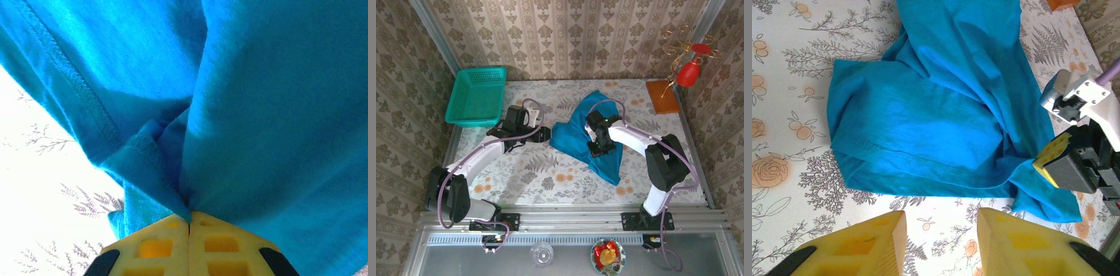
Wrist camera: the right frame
**Is the closest approach of the TCP's axis to the stitched hem seen at <901, 154> within 3.4 cm?**
no

**Estimate the left/right move needed to align the gripper with the t-shirt seen at <925, 109>.**
1.6 cm left

**Robot self-check: advance 8 cm in gripper direction; still short of the stitched hem seen at <901, 154>?**
yes

**Please report the distance between the lens and the t-shirt seen at <925, 109>.**
23.1 cm

